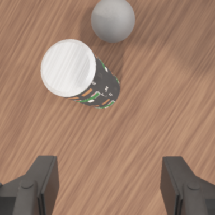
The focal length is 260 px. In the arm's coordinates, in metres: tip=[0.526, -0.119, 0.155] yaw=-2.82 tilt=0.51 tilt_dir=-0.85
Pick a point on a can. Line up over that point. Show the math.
Can: at (79, 75)
Where the gripper would land: (145, 146)
Gap right in the image ≈ -0.046 m
Gap up in the image ≈ 0.069 m
Image right, in the arm's axes = (cos(yaw), sin(yaw)) = (cos(-2.82), sin(-2.82)) = (-0.949, -0.316)
Image up, in the arm's axes = (-sin(yaw), cos(yaw)) = (0.316, -0.949)
Move = gap right × image right + gap up × image up = -0.046 × (-0.949, -0.316) + 0.069 × (0.316, -0.949) = (0.065, -0.051) m
Target = tip + move = (0.526, -0.119) + (0.065, -0.051) = (0.591, -0.170) m
Length of the move = √(0.065² + (-0.051)²) = 0.083 m
Lined up before moving (within 0.02 m)? 0.083 ≥ 0.02, so no
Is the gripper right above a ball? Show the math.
Ball: at (112, 20)
Where the gripper would land: (145, 146)
Gap right in the image ≈ -0.032 m
Gap up in the image ≈ 0.152 m
Image right, in the arm's axes = (cos(yaw), sin(yaw)) = (cos(-2.82), sin(-2.82)) = (-0.949, -0.316)
Image up, in the arm's axes = (-sin(yaw), cos(yaw)) = (0.316, -0.949)
Move = gap right × image right + gap up × image up = -0.032 × (-0.949, -0.316) + 0.152 × (0.316, -0.949) = (0.078, -0.134) m
Target = tip + move = (0.526, -0.119) + (0.078, -0.134) = (0.604, -0.253) m
Length of the move = √(0.078² + (-0.134)²) = 0.155 m
Lined up (within 0.02 m)? 0.155 ≥ 0.02, so no
